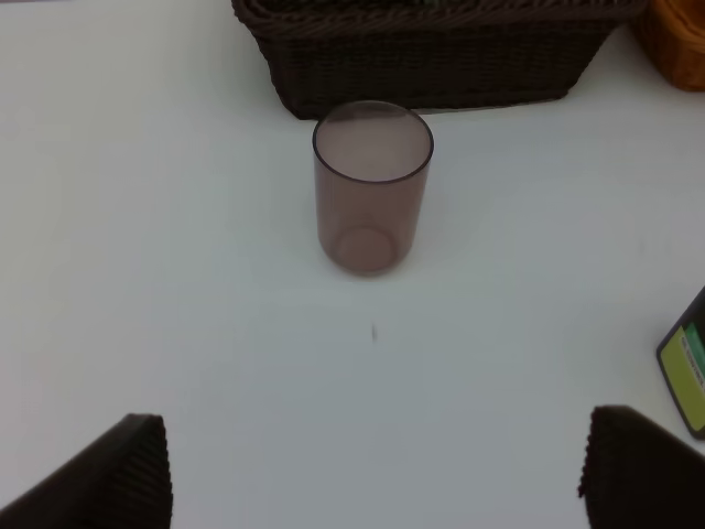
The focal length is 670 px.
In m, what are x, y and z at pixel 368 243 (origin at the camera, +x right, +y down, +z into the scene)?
(0.006, -0.016, 0.400)

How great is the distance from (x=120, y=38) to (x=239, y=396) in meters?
0.36

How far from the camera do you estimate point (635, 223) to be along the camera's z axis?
474 millimetres

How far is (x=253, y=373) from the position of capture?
15.28 inches

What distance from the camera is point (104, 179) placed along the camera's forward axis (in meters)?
0.48

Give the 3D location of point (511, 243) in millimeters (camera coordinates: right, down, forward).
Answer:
(105, -18, 458)

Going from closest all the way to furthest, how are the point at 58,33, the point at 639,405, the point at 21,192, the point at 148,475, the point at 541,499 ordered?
1. the point at 148,475
2. the point at 541,499
3. the point at 639,405
4. the point at 21,192
5. the point at 58,33

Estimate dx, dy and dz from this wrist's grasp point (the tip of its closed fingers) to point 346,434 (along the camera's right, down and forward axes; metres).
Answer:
(-0.010, 0.061, 0.243)

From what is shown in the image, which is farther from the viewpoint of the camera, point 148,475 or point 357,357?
point 357,357

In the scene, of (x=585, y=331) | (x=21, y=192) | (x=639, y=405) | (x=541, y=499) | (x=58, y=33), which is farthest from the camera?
(x=58, y=33)

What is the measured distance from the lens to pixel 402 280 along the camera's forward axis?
0.43 metres

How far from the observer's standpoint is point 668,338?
1.263ft

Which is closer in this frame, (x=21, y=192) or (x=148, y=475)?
(x=148, y=475)

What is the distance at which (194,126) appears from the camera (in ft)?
1.68

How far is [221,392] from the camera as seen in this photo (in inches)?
14.93

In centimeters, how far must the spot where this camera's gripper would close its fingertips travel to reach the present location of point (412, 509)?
24.0

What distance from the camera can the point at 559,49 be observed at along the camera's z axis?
488 mm

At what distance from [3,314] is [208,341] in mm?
124

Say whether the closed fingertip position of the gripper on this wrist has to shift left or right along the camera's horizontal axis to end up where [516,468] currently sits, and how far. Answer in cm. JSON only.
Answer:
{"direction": "right", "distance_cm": 8.1}

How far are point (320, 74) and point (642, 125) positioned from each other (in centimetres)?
26.1

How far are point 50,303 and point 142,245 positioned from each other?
66 mm

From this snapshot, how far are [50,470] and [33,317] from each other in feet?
0.33

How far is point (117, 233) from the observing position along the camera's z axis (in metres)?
0.45

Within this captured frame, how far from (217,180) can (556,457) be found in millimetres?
291

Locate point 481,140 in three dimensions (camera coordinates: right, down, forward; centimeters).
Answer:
(9.6, -10.0, 51.9)

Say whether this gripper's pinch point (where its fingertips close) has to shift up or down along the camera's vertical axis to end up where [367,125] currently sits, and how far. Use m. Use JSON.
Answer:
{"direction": "up", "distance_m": 0.115}

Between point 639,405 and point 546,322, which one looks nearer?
point 639,405
